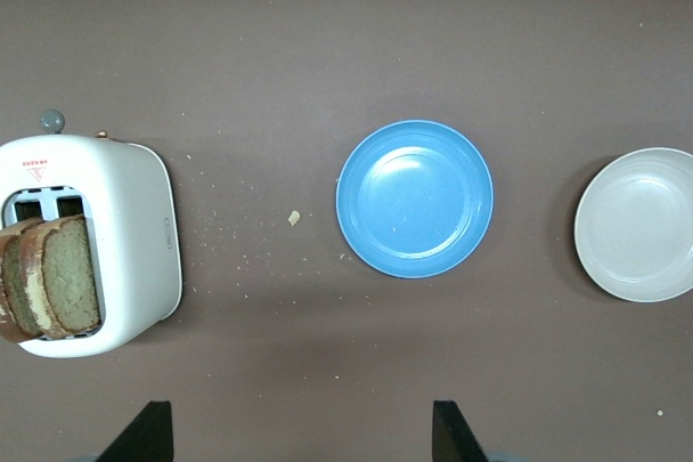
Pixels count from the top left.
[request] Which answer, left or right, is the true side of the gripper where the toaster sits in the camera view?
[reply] left
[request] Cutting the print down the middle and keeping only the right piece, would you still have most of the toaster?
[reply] no
